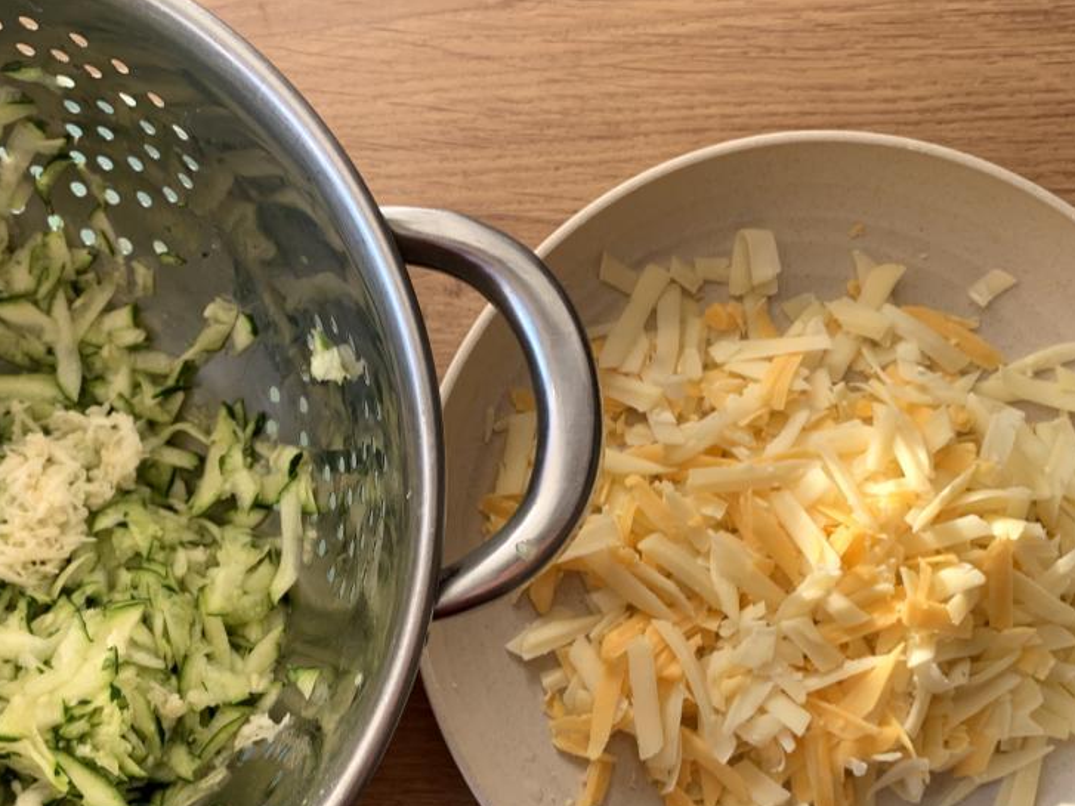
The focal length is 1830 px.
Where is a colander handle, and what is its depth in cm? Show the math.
Position in the image: (547, 383)
Opposite edges: (494, 229), (541, 567)
Apparent size = √((541 - 494)² + (567 - 229)²) = 341 px
Physical size ≈ 8.0 cm
Depth = focal length · physical size / apparent size = 1830 · 8.0 / 341 = 42.9 cm
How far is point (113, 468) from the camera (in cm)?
52.8
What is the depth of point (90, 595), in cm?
52.1
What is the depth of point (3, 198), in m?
0.527
